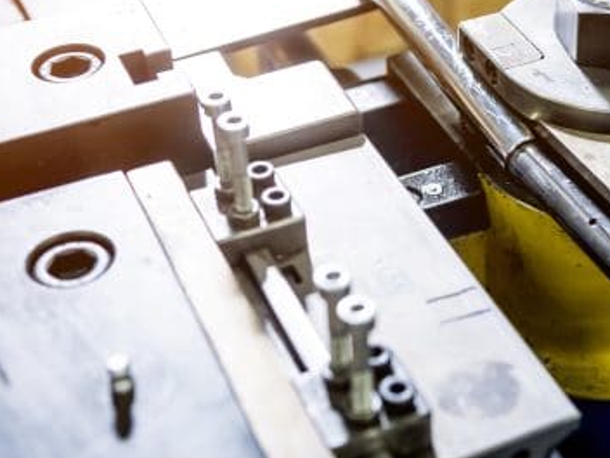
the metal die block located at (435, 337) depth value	62 cm
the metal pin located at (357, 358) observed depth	57 cm
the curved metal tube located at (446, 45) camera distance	76 cm
